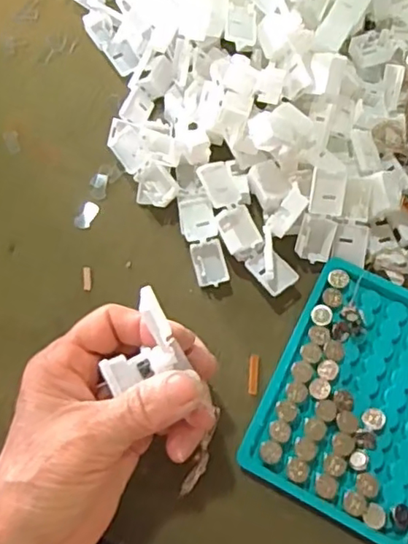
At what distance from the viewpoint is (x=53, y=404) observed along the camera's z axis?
26.2cm

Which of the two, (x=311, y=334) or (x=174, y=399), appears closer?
(x=174, y=399)

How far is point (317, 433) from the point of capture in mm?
313

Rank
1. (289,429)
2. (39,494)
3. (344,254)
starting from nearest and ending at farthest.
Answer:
(39,494)
(289,429)
(344,254)

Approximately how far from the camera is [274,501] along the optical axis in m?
0.307

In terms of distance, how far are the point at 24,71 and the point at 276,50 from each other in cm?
17.8

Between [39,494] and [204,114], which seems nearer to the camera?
[39,494]

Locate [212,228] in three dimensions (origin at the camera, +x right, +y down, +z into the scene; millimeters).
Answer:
(5, -26, 345)

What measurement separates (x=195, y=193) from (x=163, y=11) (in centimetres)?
13.5

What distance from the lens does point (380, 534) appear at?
301 mm

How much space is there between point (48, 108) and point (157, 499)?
258mm

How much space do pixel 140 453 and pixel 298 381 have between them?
0.093 meters

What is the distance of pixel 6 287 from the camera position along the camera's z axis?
1.119 ft

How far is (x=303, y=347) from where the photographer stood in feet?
1.071

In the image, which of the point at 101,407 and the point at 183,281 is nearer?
the point at 101,407

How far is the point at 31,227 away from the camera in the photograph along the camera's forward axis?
35.5 centimetres

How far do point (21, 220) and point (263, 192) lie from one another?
0.152 m

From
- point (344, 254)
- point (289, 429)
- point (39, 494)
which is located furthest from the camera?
point (344, 254)

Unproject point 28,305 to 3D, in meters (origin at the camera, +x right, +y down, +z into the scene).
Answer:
(-0.105, 0.020, 0.339)

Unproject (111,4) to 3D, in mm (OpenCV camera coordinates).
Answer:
(-68, -197, 412)

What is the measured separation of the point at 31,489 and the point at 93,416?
1.54 inches

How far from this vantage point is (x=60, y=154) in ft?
1.221

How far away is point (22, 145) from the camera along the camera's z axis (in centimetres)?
37.3
